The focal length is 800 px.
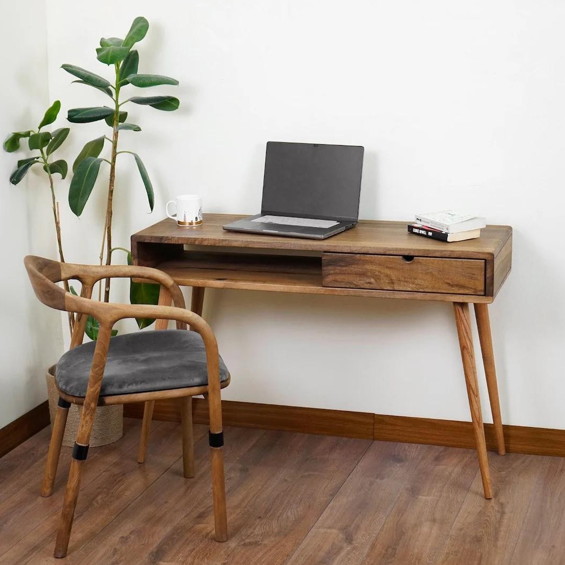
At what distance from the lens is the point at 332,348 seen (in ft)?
9.11

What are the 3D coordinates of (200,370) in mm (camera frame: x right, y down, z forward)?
(-210, 225, 2049)

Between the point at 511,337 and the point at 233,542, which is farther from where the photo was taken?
the point at 511,337

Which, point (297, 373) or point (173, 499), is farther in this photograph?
point (297, 373)

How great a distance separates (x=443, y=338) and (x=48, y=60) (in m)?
1.68

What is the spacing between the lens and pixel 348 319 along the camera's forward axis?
8.97 feet

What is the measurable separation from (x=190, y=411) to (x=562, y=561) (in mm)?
1118

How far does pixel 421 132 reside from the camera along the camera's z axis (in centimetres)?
253

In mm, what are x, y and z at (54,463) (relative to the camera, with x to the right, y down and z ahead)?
(-674, 534, 2363)

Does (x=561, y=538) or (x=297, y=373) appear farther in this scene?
(x=297, y=373)

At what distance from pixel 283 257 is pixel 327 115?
49 centimetres

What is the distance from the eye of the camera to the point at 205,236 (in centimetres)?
239

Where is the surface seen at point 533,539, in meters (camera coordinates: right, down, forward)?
(0.67, 0.69, 2.14)

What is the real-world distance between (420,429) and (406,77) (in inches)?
46.2

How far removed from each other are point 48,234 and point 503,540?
186cm

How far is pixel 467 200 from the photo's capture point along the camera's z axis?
8.31 feet

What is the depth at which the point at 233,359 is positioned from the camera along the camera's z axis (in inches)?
114

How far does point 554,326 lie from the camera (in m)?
2.55

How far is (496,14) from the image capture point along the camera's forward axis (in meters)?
2.39

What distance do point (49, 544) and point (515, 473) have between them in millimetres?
1406

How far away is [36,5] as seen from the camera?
2.73 meters
